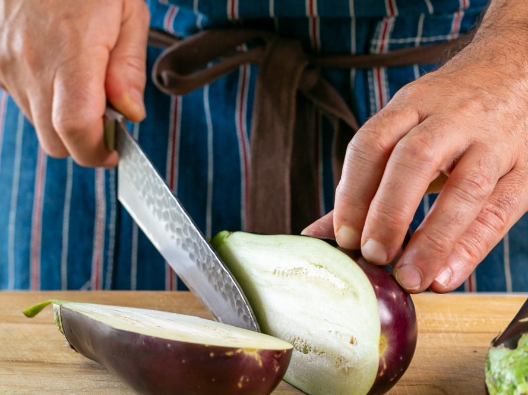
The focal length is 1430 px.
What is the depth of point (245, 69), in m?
1.171
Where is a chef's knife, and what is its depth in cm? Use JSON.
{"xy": [173, 229], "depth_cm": 99.5}
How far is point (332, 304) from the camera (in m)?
0.845
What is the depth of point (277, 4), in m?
1.142
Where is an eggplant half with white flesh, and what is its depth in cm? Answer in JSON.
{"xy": [174, 356], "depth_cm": 79.5}
